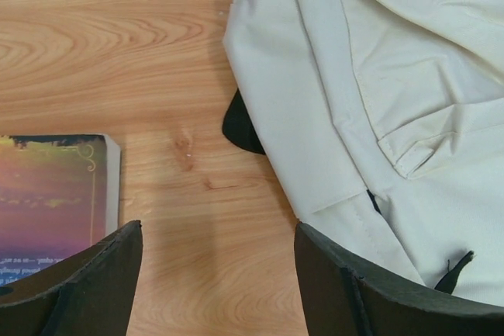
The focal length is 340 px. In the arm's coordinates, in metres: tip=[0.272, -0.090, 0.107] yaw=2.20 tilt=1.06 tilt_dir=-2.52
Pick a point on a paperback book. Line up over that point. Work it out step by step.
Paperback book: pixel (2, 194)
Going straight down, the gripper lands at: (214, 235)
Offset right in the image ≈ -0.137 m
Offset up in the image ≈ 0.023 m
Image right, in the arm's axes = (cos(yaw), sin(yaw)) = (cos(2.20), sin(2.20)) = (-0.589, 0.808)
Image up, in the arm's axes = (-sin(yaw), cos(yaw)) = (-0.808, -0.589)
Move = offset right × image right + offset up × image up = -0.137 × (-0.589, 0.808) + 0.023 × (-0.808, -0.589) = (0.062, -0.124) m
New position = tip + move = (0.272, -0.090) + (0.062, -0.124) = (0.334, -0.214) m
Length of the move = √(0.062² + (-0.124)²) = 0.139 m
Lined up already (within 0.02 m)? 0.139 ≥ 0.02, so no
